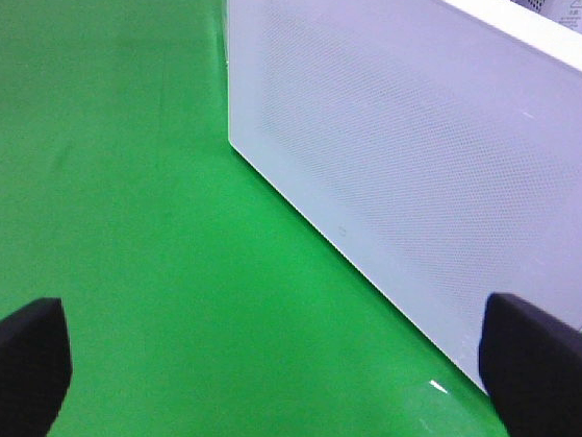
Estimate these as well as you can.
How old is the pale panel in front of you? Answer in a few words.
Can't tell from the photo

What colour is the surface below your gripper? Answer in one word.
Green

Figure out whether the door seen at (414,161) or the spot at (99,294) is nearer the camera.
door seen at (414,161)

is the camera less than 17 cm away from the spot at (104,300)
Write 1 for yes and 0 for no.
0

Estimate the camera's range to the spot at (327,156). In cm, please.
39.7

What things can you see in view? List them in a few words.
Pale dotted panel, green surface, dark gripper fingers

